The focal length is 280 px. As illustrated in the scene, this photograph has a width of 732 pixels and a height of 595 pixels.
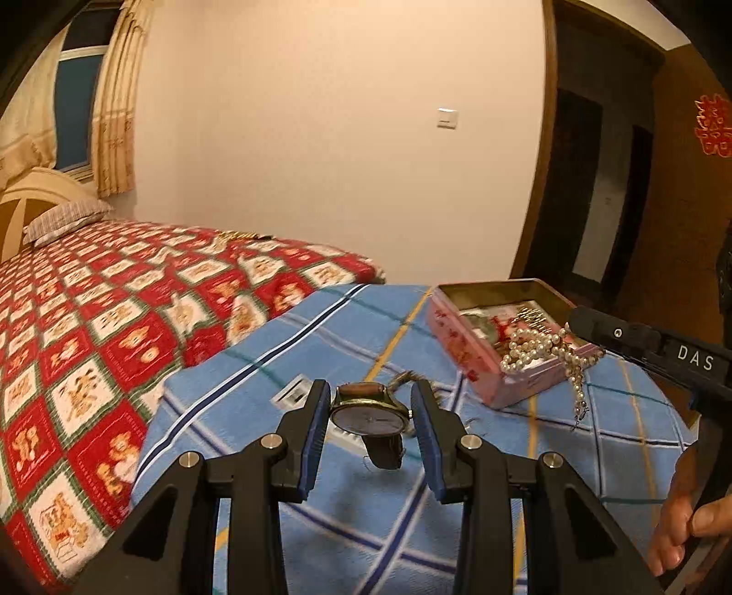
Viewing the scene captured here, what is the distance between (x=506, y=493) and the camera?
0.054 m

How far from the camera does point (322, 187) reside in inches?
53.95

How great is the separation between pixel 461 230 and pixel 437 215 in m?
0.139

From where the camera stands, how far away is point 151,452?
5.33 inches

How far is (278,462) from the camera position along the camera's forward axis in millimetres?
72

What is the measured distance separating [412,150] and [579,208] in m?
2.214

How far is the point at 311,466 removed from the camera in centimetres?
7.7

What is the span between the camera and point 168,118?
130.1cm

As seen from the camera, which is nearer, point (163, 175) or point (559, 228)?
point (163, 175)

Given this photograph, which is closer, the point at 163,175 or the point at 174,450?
the point at 174,450

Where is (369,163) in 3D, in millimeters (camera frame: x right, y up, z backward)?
(3, 745, -1237)

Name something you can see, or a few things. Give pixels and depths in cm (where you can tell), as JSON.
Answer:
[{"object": "doorway", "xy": [590, 207], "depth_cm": 207.8}, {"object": "dark bead bracelet", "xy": [406, 376]}, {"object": "pink tin box", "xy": [475, 361], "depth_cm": 24.4}, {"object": "pearl necklace", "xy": [540, 349]}, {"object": "red teddy-bear quilt", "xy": [92, 330]}, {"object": "blue checked cloth", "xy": [320, 525], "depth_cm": 12.9}]

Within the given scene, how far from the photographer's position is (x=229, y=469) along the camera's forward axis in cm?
6.8

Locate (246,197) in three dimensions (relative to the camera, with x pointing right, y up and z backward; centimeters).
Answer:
(-76.6, 73.6, -153.6)

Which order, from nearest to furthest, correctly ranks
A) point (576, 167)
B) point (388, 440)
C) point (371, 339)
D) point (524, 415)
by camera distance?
point (388, 440), point (524, 415), point (371, 339), point (576, 167)

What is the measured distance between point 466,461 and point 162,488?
86 millimetres

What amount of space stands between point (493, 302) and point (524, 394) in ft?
0.570

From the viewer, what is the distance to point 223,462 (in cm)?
7.1
